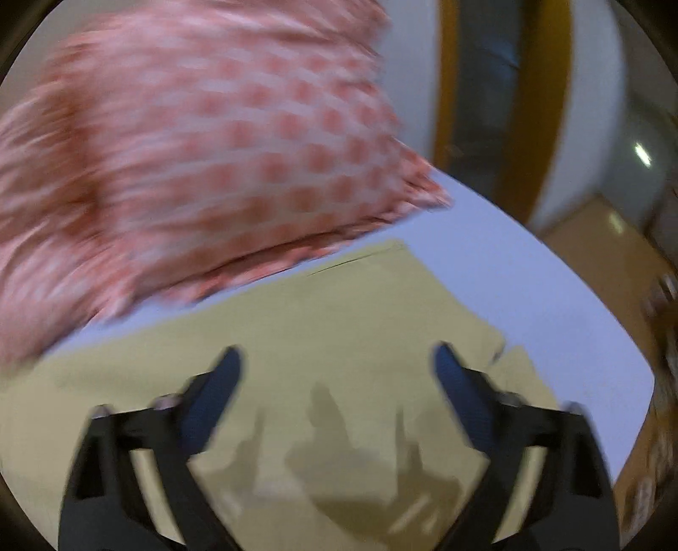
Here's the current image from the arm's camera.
Give a pixel on the lavender sheet, and its distance along the optical axis in centimetres. (530, 297), 23.1 cm
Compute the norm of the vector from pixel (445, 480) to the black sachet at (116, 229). I can't tell, because I don't see any black sachet.
Estimate how far from the lens the yellow-framed door is. 95.9 cm.
